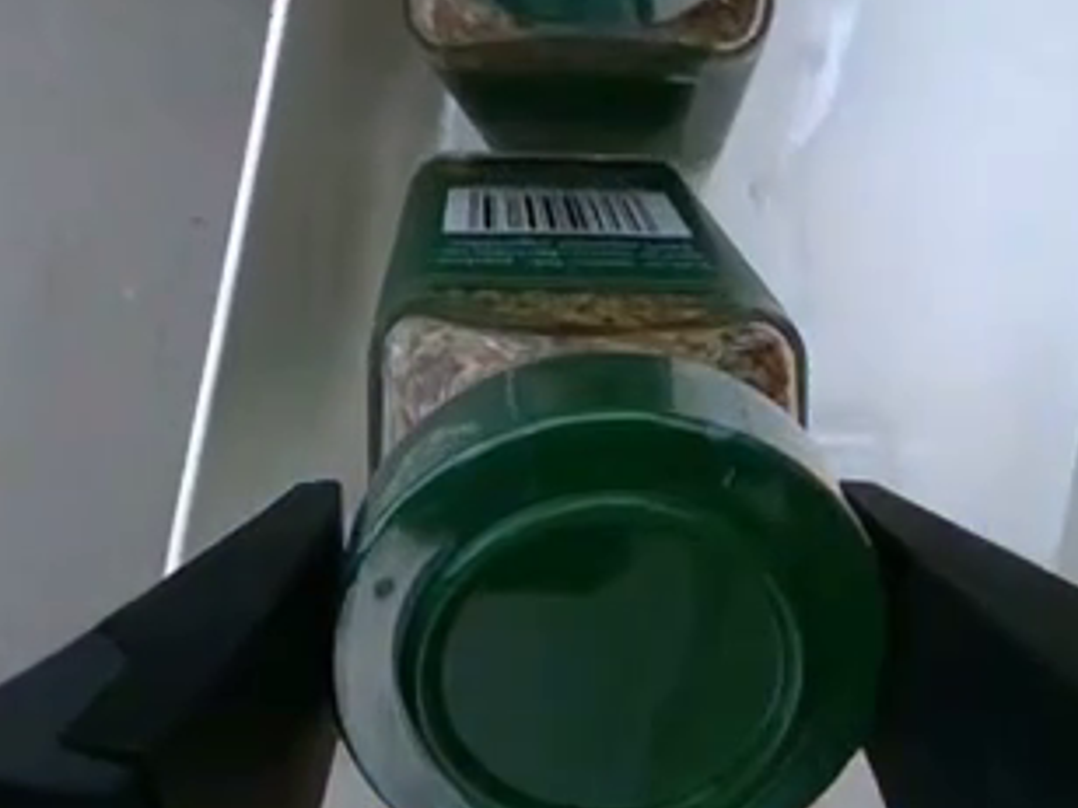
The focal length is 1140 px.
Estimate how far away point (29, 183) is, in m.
1.095
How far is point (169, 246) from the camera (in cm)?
107.7
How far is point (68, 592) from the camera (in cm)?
109.2
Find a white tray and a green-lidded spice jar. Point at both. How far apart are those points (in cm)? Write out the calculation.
White tray: pixel (1030, 173), depth ≈ 19.8 cm
Green-lidded spice jar: pixel (610, 634), depth ≈ 8.4 cm
Difference in the image plane ≈ 10.0 cm
Depth difference = 19.8 - 8.4 = 11.4 cm
Distance = √(difference in the image plane² + depth difference²) = √(10.0² + 11.4²) = 15.2 cm
